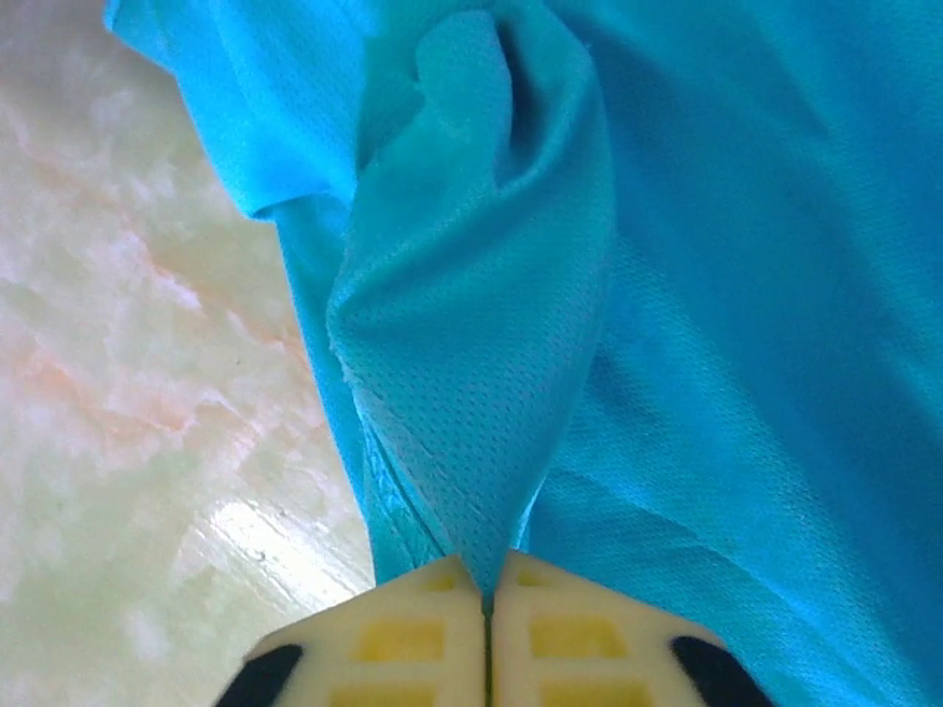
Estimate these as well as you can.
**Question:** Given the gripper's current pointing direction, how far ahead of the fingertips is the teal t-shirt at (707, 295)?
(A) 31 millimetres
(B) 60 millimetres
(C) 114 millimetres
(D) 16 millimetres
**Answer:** B

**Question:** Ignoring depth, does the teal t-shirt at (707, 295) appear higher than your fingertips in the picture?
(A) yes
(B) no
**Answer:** A

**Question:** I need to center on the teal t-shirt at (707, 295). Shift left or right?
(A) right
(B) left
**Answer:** A

